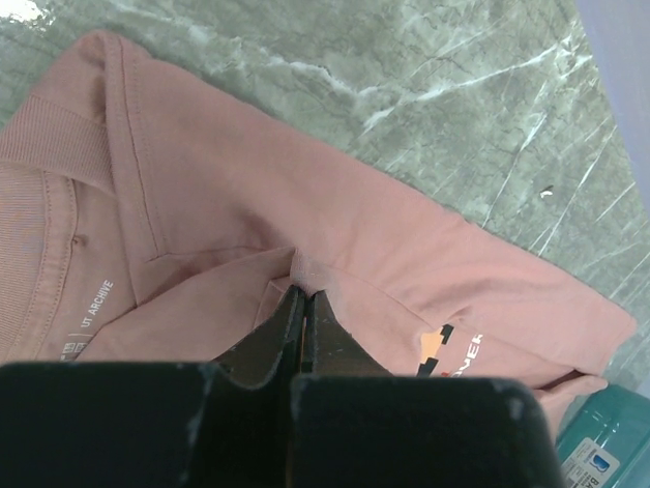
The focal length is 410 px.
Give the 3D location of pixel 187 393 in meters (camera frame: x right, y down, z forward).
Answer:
(-0.011, 0.012, 0.033)

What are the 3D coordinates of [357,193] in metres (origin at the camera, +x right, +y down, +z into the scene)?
(0.018, -0.028, 0.228)

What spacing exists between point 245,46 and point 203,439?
176 mm

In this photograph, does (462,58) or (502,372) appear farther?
(502,372)

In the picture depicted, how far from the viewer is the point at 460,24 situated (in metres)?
0.23

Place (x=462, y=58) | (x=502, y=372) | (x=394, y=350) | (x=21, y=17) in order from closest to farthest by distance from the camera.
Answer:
(x=21, y=17) < (x=462, y=58) < (x=394, y=350) < (x=502, y=372)

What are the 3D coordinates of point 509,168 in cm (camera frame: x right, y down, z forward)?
(13.7, -5.6, 29.8)

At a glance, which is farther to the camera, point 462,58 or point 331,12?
point 462,58

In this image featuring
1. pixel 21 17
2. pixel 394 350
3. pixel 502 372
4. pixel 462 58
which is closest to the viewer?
pixel 21 17

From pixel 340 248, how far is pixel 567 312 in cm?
32.1

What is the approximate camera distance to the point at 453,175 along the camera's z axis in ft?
0.89

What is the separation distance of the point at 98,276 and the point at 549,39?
1.002ft

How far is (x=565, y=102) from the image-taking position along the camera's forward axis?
302 millimetres

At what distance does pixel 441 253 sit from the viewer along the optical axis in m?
0.28

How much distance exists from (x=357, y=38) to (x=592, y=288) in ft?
1.33

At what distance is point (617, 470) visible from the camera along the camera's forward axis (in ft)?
1.67

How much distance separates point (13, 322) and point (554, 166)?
36.6cm

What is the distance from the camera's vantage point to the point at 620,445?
1.719ft

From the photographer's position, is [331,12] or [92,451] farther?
[331,12]

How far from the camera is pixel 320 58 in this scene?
0.20 meters

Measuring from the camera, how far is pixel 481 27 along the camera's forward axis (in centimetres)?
23.7

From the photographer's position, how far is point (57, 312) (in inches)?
6.80

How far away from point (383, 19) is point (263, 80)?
7.2 centimetres
